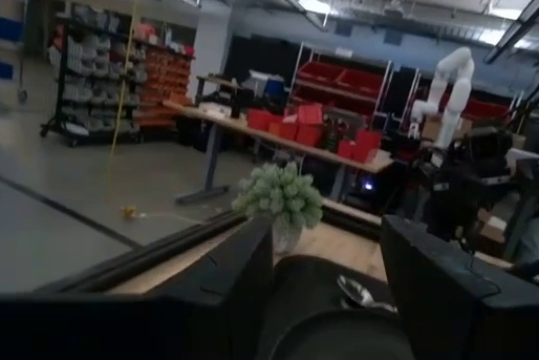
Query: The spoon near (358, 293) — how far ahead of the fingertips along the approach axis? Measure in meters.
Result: 0.309 meters
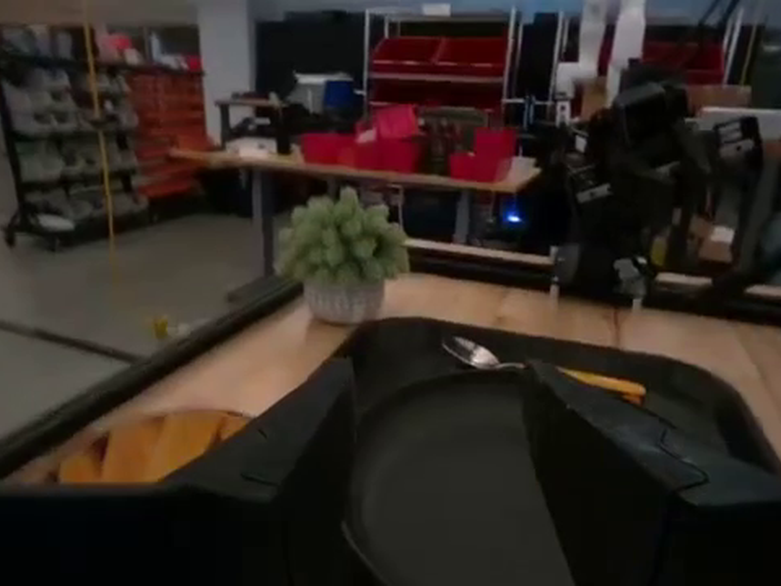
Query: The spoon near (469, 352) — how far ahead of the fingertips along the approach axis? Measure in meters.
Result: 0.382 meters
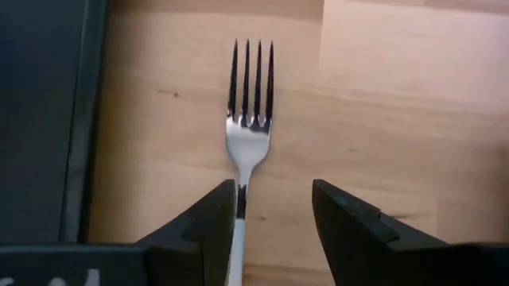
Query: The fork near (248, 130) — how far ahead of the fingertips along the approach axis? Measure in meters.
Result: 0.024 meters
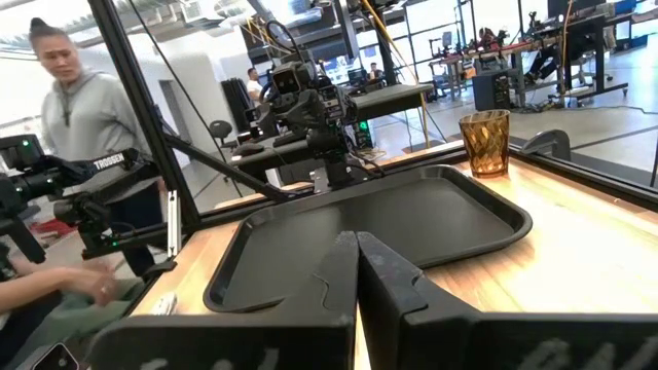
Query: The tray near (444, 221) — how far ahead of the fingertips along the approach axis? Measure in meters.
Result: 0.364 meters
